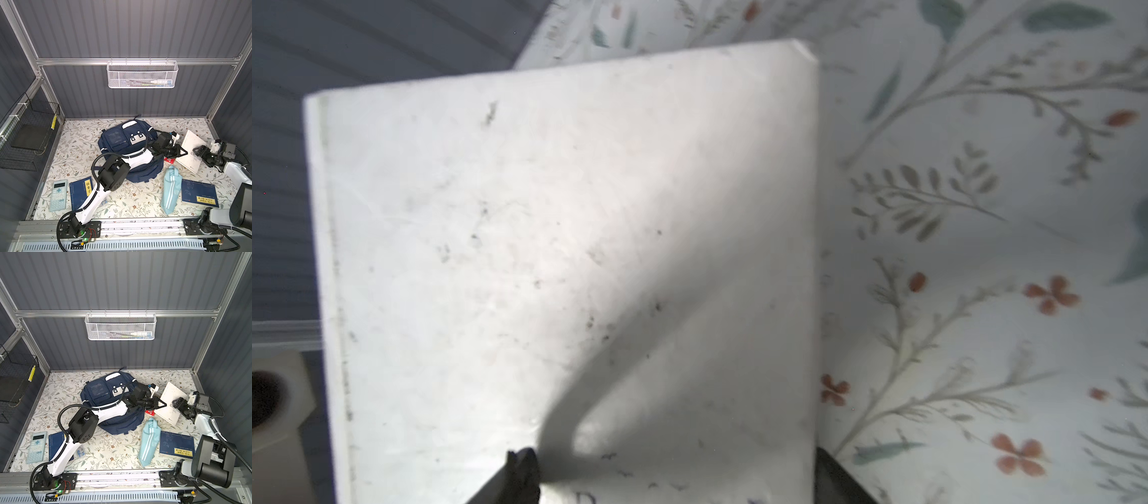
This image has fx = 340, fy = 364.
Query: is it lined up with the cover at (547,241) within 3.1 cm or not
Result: No
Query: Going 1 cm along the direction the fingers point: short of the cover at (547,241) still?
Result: Yes
